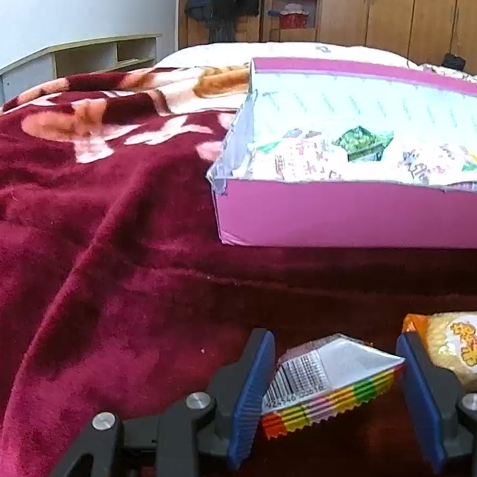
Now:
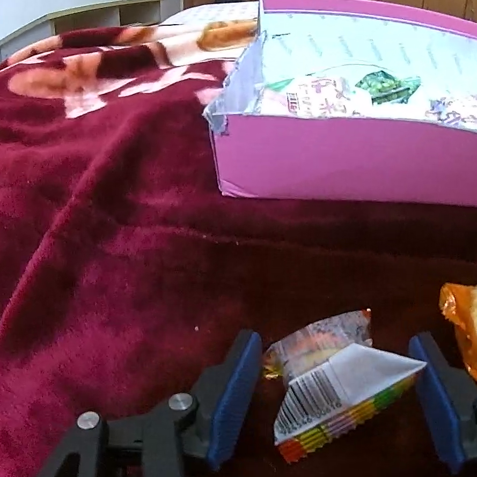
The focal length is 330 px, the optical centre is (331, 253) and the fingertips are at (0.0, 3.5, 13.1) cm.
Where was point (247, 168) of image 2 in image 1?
[243, 222]
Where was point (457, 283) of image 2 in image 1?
[418, 313]
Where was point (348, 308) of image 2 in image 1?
[327, 335]
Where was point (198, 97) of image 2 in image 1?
[198, 151]
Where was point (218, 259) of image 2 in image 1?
[220, 296]
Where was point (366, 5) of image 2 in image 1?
[346, 63]
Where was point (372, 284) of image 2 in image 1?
[347, 316]
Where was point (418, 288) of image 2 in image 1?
[386, 318]
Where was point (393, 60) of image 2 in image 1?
[370, 114]
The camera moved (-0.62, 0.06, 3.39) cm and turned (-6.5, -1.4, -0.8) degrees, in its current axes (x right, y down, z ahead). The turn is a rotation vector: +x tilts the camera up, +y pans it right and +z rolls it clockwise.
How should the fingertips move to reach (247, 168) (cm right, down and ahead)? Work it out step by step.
In image 1: (243, 222)
Lens distortion: too large to triangulate
Depth by eye ≈ 14.9 cm
Right of the camera ≈ -4.0 cm
Down from the camera ≈ -4.0 cm
Offset = (right, down, depth) − fingertips = (-4.0, -4.0, 14.9) − (0.0, 3.5, 13.1) = (-4.0, -7.5, 1.8) cm
Would closing now pinch that exact spot? no
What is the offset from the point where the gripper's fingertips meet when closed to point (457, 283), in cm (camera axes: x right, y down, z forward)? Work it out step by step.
In image 1: (418, 313)
Lens distortion: too large to triangulate
Depth by eye ≈ 15.0 cm
Right of the camera ≈ 6.1 cm
Down from the camera ≈ 1.4 cm
Offset = (right, down, depth) − fingertips = (6.1, 1.4, 15.0) − (0.0, 3.5, 13.1) = (6.1, -2.1, 1.9) cm
Would closing now pinch that exact spot? no
